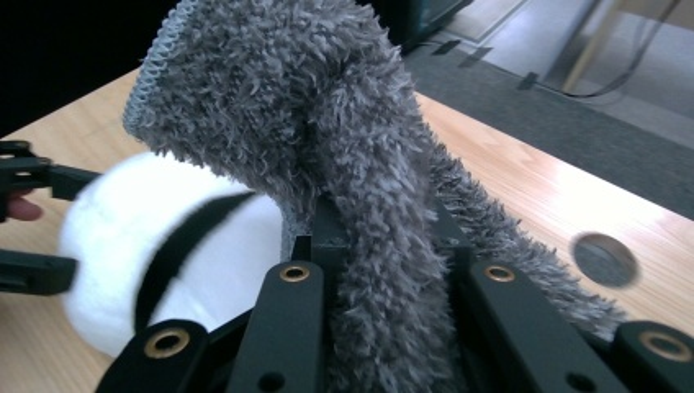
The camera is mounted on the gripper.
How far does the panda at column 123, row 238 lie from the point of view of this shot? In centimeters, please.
20.0

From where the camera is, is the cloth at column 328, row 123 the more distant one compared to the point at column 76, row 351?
no

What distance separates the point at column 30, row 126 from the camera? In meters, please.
0.400

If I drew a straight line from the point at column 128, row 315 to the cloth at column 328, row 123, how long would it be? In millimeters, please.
183

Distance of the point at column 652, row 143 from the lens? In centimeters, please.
122.1

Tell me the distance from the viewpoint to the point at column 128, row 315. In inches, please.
7.7

